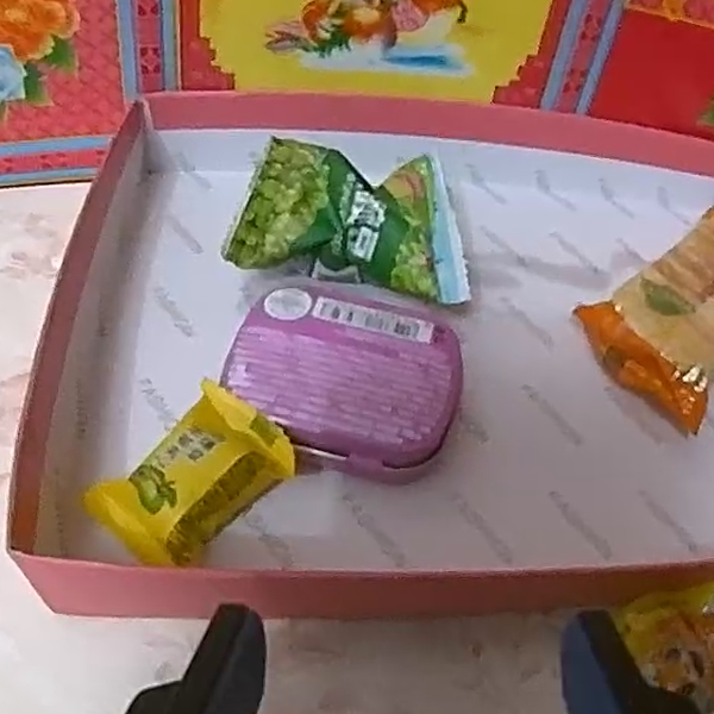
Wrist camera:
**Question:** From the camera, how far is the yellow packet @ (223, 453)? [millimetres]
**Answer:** Estimated at 158 millimetres.

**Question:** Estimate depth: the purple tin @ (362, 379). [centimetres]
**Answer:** The purple tin @ (362, 379) sits about 17.9 centimetres away.

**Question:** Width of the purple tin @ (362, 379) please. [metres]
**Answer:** It measures about 0.059 metres.

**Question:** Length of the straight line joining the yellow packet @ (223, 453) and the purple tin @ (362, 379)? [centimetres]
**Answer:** 4.0 centimetres or so.

